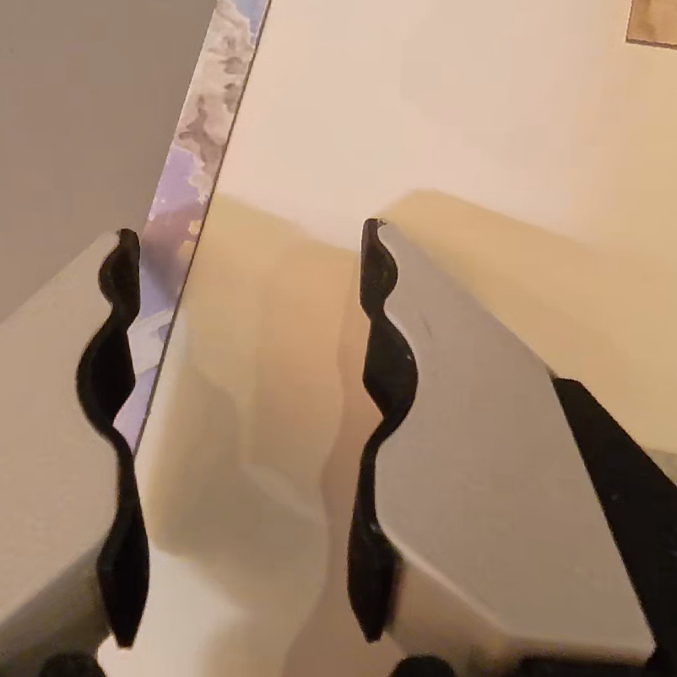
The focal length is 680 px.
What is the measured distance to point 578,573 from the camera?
74mm

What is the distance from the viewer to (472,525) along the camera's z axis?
0.254ft

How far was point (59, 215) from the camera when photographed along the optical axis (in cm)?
15.4

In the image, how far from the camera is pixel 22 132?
15.7cm

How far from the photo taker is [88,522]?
72mm

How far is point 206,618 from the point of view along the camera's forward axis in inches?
5.45

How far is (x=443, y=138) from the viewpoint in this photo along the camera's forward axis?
157mm
